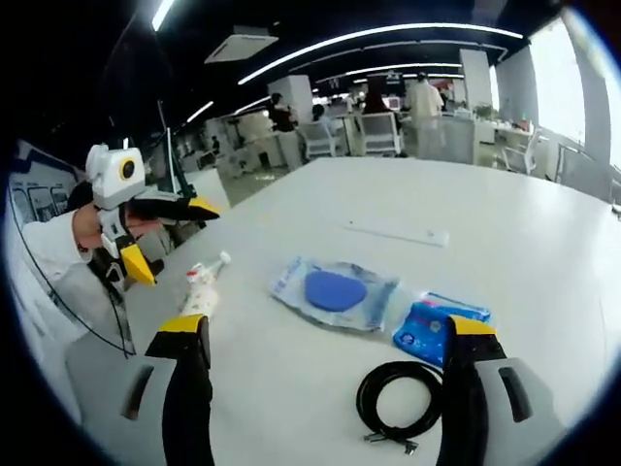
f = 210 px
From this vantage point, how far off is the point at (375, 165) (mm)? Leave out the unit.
867
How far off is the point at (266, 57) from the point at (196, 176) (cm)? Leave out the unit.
372.4
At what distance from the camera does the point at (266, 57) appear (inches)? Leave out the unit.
134.5
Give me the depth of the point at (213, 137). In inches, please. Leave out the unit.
179.8
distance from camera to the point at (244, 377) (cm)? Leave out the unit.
22.1
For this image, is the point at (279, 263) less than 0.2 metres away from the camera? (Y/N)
N
